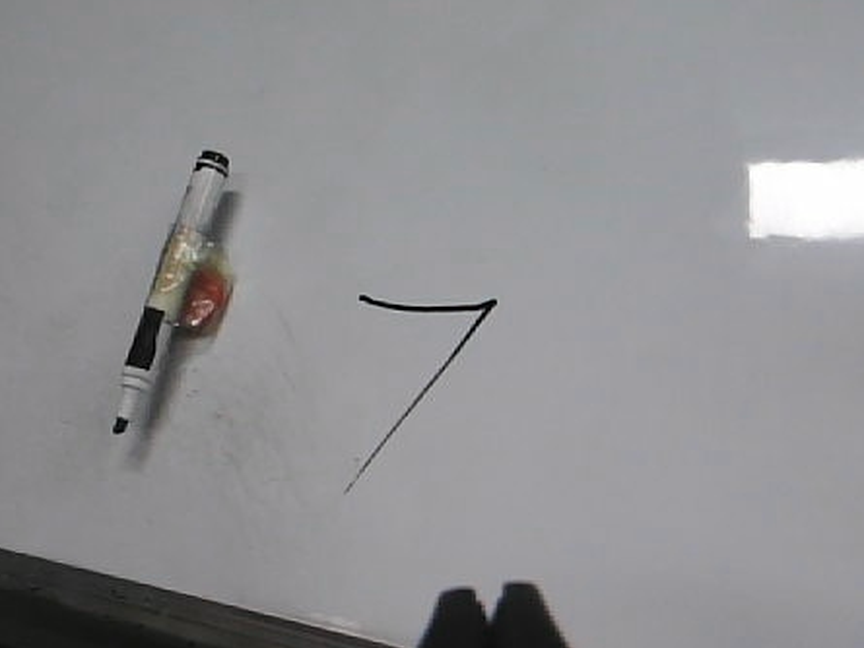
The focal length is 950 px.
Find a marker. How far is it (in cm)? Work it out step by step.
Pixel: (202, 194)
Edges: (115, 433), (219, 151)
Size in the image = √((219 - 115)² + (433 - 151)²) = 301 px
Physical size ≈ 13.8 cm
Distance from the camera = focal length × physical size / size in the image = 950 × 13.8 / 301 = 43.6 cm
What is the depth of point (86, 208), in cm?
49.9
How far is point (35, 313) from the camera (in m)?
0.491
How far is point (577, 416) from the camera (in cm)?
36.4
